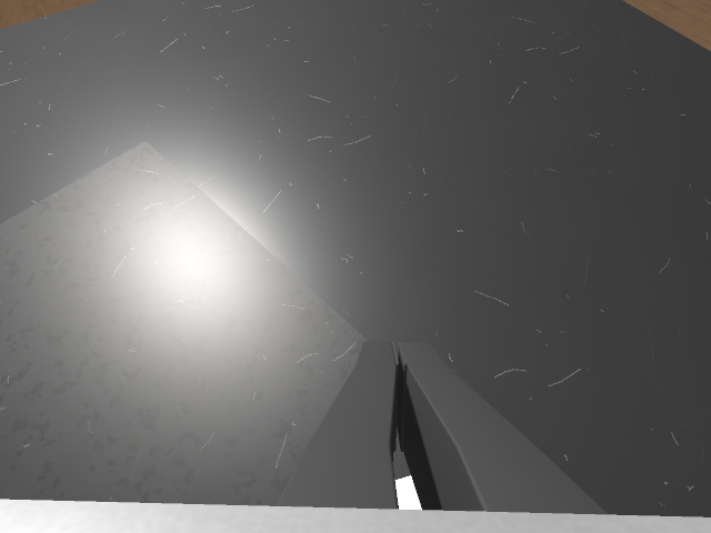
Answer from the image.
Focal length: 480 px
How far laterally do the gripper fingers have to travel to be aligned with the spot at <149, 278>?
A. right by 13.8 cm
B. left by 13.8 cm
B

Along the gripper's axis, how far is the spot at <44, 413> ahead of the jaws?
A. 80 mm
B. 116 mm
B

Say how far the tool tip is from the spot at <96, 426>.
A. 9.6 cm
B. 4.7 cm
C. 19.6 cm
C

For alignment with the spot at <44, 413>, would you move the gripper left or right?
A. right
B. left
B

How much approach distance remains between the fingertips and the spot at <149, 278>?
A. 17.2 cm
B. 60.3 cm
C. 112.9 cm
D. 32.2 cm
A

